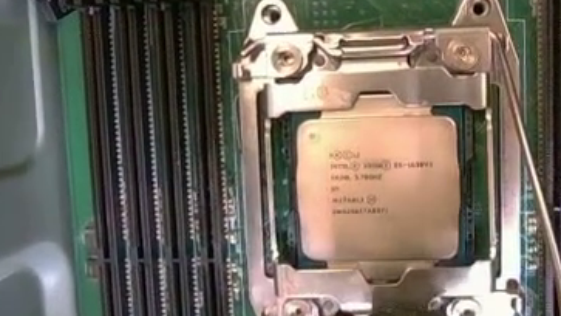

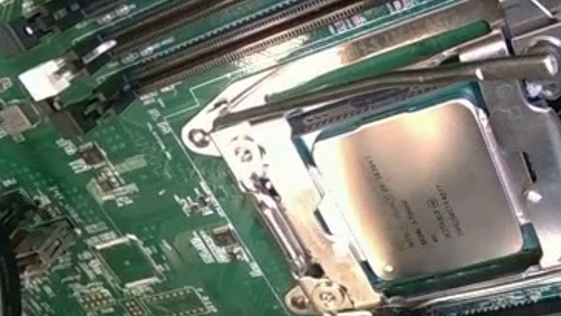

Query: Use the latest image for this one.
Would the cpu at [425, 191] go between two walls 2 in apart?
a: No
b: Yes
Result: b
